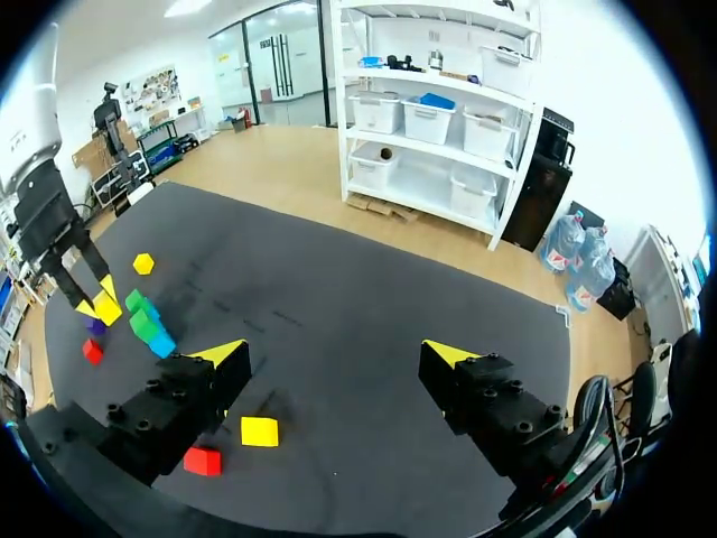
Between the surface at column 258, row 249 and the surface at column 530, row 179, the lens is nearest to the surface at column 258, row 249.
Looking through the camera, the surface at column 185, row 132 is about 3.161 metres away.
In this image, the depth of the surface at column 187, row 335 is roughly 0.271 metres.
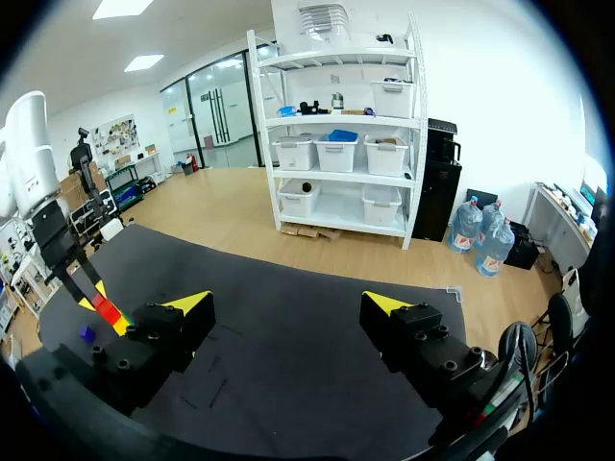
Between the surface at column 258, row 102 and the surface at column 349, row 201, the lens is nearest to the surface at column 258, row 102.
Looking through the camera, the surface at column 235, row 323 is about 0.325 metres away.
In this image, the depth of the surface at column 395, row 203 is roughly 1.351 metres.
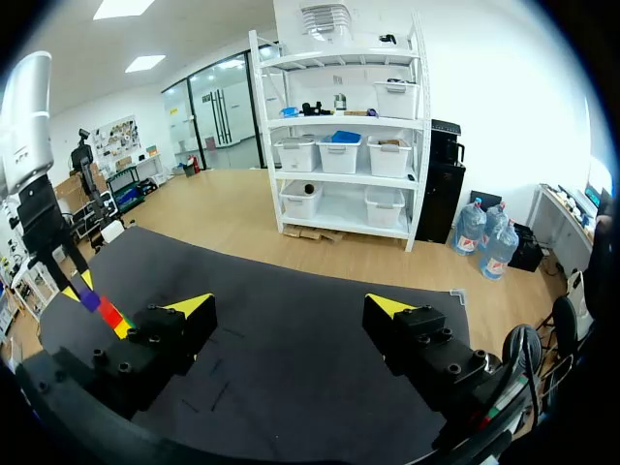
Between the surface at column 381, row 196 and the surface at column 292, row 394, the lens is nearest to the surface at column 292, row 394.
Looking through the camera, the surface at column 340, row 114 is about 1.226 metres away.
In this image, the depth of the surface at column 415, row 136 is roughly 1.355 metres.
